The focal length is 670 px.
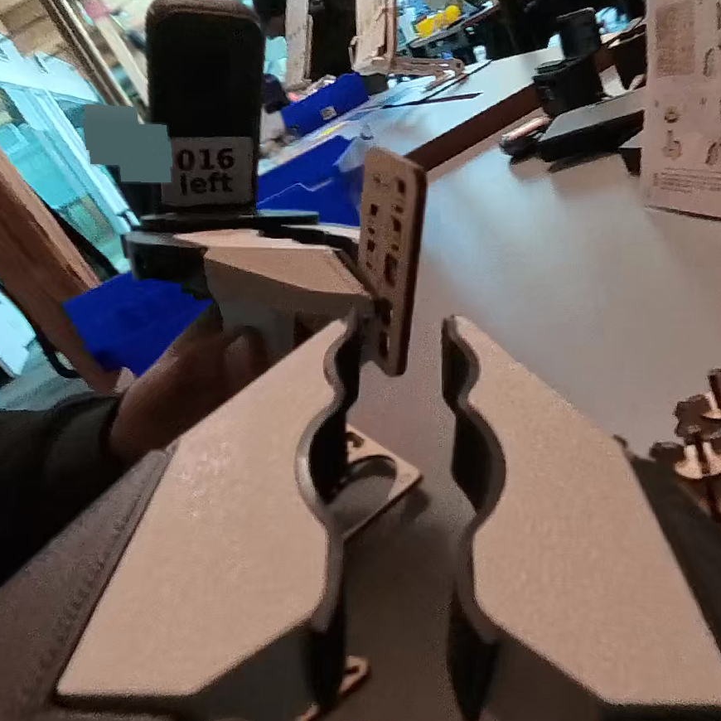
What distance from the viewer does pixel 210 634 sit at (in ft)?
0.228

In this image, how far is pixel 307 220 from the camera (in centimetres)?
27.5

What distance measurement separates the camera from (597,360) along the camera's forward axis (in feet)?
1.015

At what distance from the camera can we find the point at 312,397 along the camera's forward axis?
0.106m

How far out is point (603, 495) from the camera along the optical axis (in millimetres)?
84

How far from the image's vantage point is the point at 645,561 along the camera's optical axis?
0.245ft

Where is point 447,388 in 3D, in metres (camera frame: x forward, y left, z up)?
(0.127, -0.017, -0.006)

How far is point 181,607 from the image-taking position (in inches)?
2.86

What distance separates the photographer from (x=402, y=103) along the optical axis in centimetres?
143.9

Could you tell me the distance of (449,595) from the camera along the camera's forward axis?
23.1cm

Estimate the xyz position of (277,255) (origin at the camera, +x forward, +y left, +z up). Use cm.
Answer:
(19.3, 2.2, 2.9)
